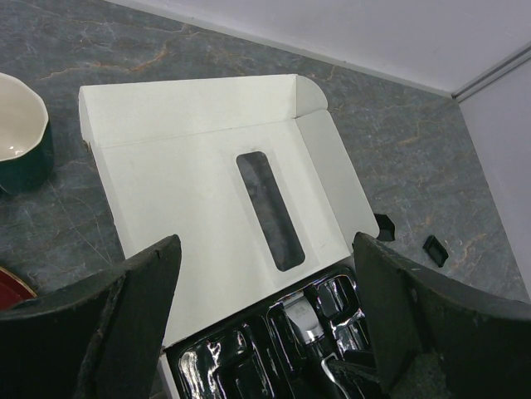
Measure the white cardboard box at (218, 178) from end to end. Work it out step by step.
Physical span ~ 28.3 cm
Edges: (114, 221), (336, 130)
Span in the image = sqrt((336 - 114)**2 + (221 - 130)**2) = 240 px
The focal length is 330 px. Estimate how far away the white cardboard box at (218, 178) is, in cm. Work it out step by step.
Distance from the camera = focal length * physical span / span in the image = 330 * 28.3 / 240 = 38.9 cm
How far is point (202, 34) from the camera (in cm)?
53.2
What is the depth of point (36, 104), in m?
0.28
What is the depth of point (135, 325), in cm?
9.9
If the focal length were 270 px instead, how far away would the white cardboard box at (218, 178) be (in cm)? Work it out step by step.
Distance from the camera = focal length * physical span / span in the image = 270 * 28.3 / 240 = 31.8 cm
